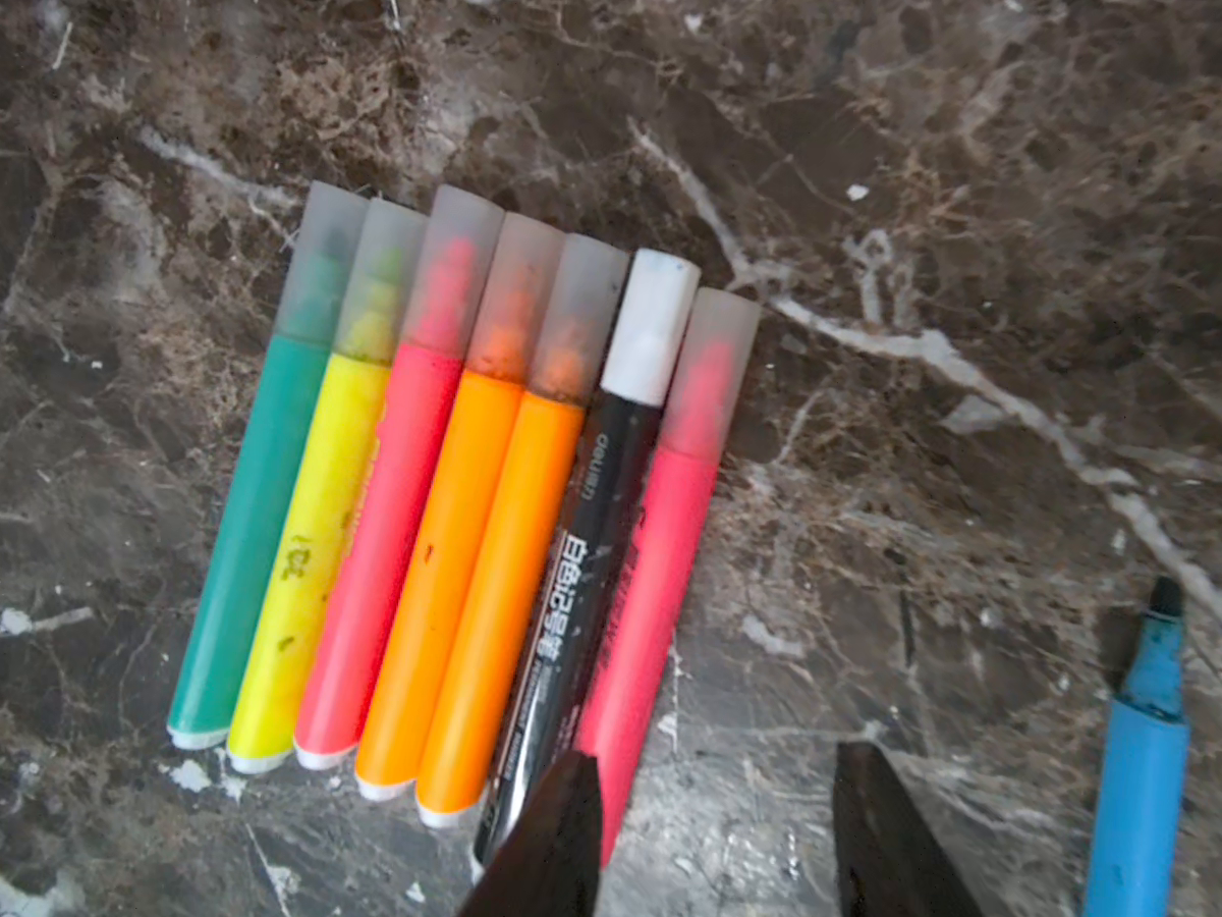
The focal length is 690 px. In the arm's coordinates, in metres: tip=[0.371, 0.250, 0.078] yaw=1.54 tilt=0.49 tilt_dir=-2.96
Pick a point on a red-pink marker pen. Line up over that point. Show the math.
Red-pink marker pen: at (654, 580)
Going straight down, the gripper lands at: (752, 625)
Offset right in the picture ≈ -0.022 m
Offset up in the picture ≈ 0.012 m
Picture right, in the arm's axes = (cos(yaw), sin(yaw)) = (cos(1.54), sin(1.54)) = (0.031, 1.000)
Picture up, in the arm's axes = (-sin(yaw), cos(yaw)) = (-1.000, 0.031)
Move = offset right × picture right + offset up × picture up = -0.022 × (0.031, 1.000) + 0.012 × (-1.000, 0.031) = (-0.013, -0.022) m
Goal = tip + move = (0.371, 0.250) + (-0.013, -0.022) = (0.358, 0.228) m
Length of the move = √((-0.013)² + (-0.022)²) = 0.026 m
Lined up to begin with (within 0.02 m)? 0.026 ≥ 0.02, so no
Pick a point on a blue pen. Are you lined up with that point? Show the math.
Blue pen: at (1122, 855)
Going straight down, the gripper lands at: (752, 625)
Offset right in the picture ≈ 0.079 m
Offset up in the picture ≈ -0.038 m
Picture right, in the arm's axes = (cos(yaw), sin(yaw)) = (cos(1.54), sin(1.54)) = (0.031, 1.000)
Picture up, in the arm's axes = (-sin(yaw), cos(yaw)) = (-1.000, 0.031)
Move = offset right × picture right + offset up × picture up = 0.079 × (0.031, 1.000) + (-0.038) × (-1.000, 0.031) = (0.040, 0.078) m
Goal = tip + move = (0.371, 0.250) + (0.040, 0.078) = (0.411, 0.328) m
Length of the move = √(0.040² + 0.078²) = 0.088 m
Lined up (within 0.02 m)? 0.088 ≥ 0.02, so no
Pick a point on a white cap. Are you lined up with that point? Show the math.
White cap: at (661, 286)
Going straight down, the gripper lands at: (752, 625)
Offset right in the picture ≈ -0.020 m
Offset up in the picture ≈ 0.074 m
Picture right, in the arm's axes = (cos(yaw), sin(yaw)) = (cos(1.54), sin(1.54)) = (0.031, 1.000)
Picture up, in the arm's axes = (-sin(yaw), cos(yaw)) = (-1.000, 0.031)
Move = offset right × picture right + offset up × picture up = -0.020 × (0.031, 1.000) + 0.074 × (-1.000, 0.031) = (-0.075, -0.018) m
Goal = tip + move = (0.371, 0.250) + (-0.075, -0.018) = (0.296, 0.232) m
Length of the move = √((-0.075)² + (-0.018)²) = 0.077 m
Lined up (within 0.02 m)? 0.077 ≥ 0.02, so no
